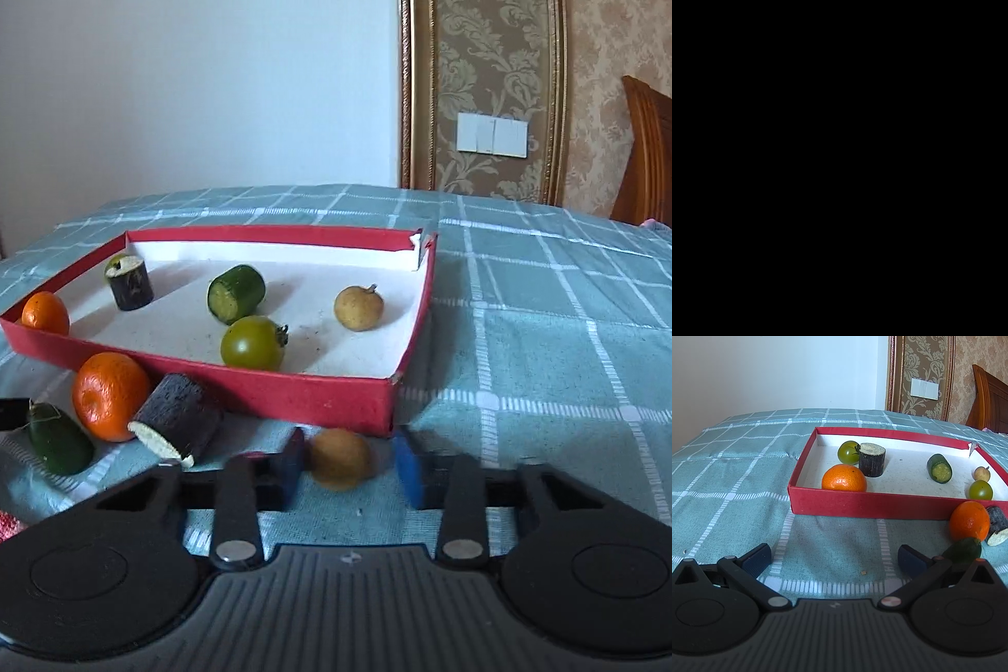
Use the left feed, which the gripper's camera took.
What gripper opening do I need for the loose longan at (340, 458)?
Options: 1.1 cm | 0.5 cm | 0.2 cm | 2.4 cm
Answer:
2.4 cm
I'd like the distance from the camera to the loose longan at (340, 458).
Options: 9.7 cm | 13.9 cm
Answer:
13.9 cm
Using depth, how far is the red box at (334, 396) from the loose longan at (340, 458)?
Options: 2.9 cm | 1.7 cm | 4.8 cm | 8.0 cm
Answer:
2.9 cm
